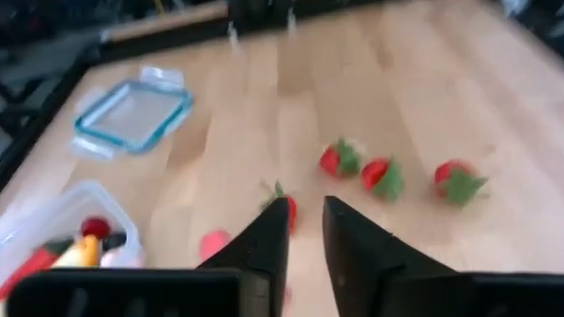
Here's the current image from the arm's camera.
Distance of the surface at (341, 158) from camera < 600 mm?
Yes.
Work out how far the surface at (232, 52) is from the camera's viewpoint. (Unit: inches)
Around 20.5 in.
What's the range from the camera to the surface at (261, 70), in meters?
That's 0.461 m.
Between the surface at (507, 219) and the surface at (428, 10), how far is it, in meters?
Roughly 0.371 m in a straight line.
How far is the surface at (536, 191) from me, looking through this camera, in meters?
Roughly 0.253 m from the viewpoint.
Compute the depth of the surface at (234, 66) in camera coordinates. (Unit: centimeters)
About 48.8 cm from the camera.
